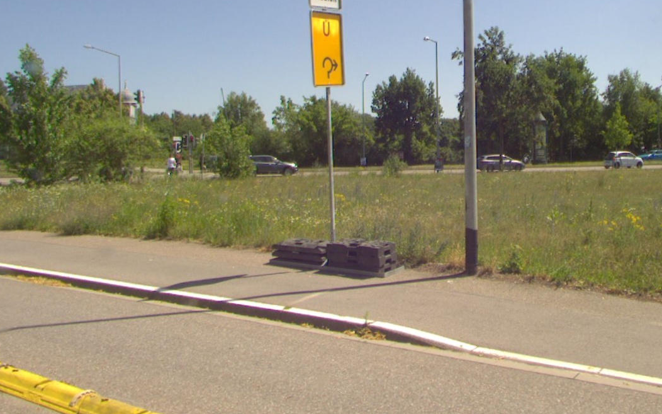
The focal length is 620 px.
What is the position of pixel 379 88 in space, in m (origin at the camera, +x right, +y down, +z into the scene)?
(5.70, -13.17, 70.78)

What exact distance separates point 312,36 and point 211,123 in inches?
1105

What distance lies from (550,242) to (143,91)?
1644 inches

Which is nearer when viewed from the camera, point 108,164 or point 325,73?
point 325,73

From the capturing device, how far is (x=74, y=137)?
28.1 meters

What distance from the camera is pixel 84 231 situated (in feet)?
40.9

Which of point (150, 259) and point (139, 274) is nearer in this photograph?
point (139, 274)

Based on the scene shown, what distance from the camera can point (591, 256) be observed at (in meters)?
7.44

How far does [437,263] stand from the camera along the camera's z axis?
312 inches

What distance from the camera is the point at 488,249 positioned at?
8.17m

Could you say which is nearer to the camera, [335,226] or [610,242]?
[610,242]

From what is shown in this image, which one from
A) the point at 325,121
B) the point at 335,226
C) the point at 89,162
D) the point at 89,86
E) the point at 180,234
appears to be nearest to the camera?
the point at 335,226

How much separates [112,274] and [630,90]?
77175 mm

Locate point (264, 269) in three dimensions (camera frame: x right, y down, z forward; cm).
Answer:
(-82, 76, 824)

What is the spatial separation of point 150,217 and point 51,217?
2.03 metres

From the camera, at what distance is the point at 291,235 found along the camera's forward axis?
31.7 ft

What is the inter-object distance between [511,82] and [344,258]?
40243 millimetres

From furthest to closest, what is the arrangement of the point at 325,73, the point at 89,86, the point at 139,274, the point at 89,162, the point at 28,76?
the point at 89,86, the point at 89,162, the point at 28,76, the point at 139,274, the point at 325,73

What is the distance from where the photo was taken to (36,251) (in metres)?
10.5

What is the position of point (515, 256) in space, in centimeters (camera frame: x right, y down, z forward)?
(244, 63, 801)

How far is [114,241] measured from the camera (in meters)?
11.2

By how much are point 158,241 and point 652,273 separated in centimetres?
785

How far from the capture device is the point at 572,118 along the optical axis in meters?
74.5
